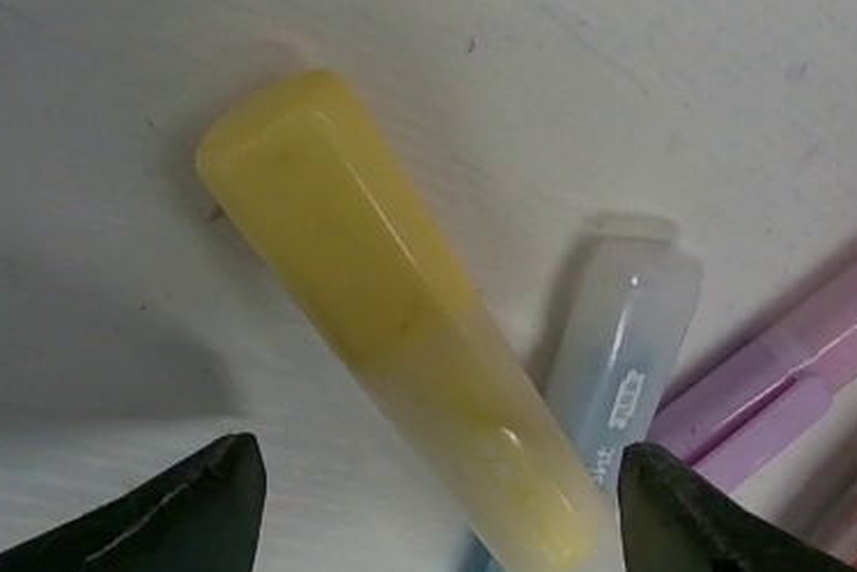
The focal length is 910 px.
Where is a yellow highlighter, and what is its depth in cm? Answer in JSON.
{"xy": [299, 168], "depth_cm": 12.0}
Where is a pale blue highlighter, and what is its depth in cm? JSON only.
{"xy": [637, 295], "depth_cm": 16.2}
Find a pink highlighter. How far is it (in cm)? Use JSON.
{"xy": [766, 393], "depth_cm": 19.1}
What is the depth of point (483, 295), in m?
0.164
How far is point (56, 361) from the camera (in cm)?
14.2
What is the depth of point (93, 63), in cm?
11.9
